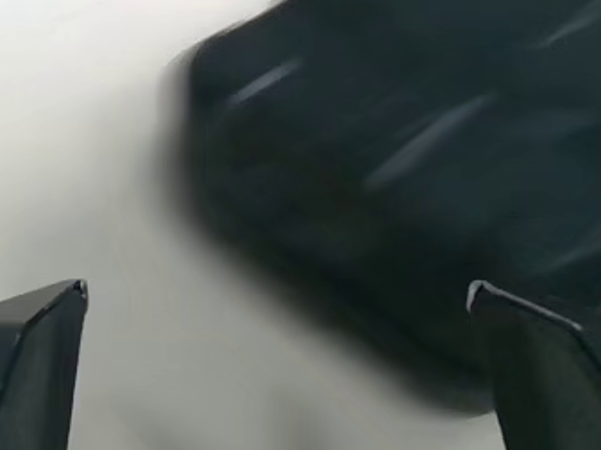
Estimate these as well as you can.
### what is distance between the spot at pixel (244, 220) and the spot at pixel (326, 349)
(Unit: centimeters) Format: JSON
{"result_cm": 4.2}

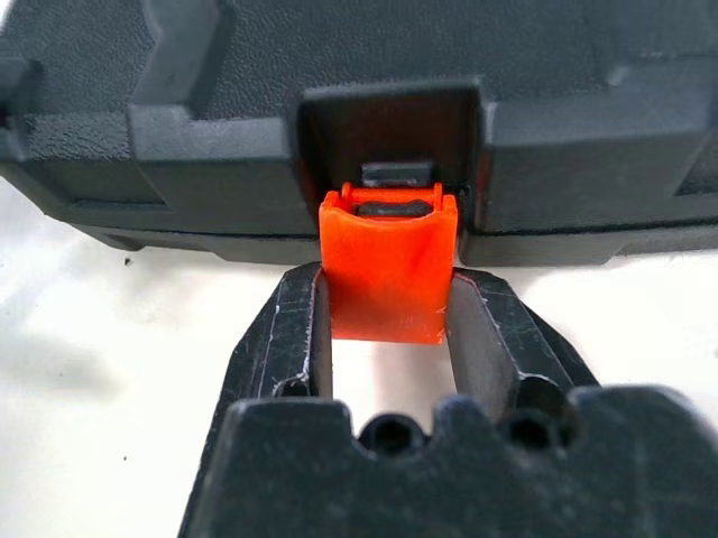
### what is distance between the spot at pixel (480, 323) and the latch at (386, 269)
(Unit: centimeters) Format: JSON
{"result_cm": 2.6}

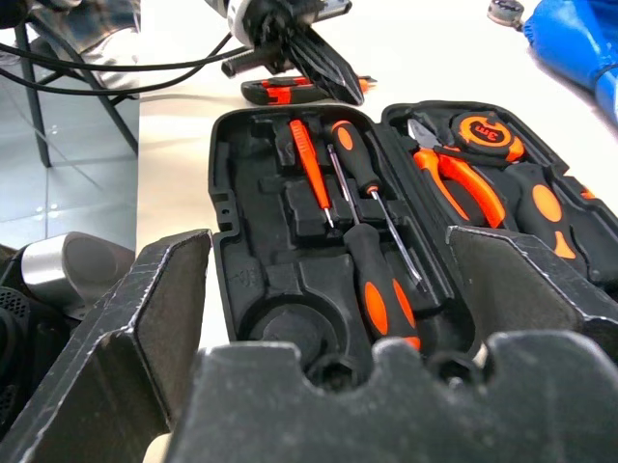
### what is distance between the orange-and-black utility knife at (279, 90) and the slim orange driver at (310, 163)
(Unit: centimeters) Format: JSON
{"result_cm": 11.9}

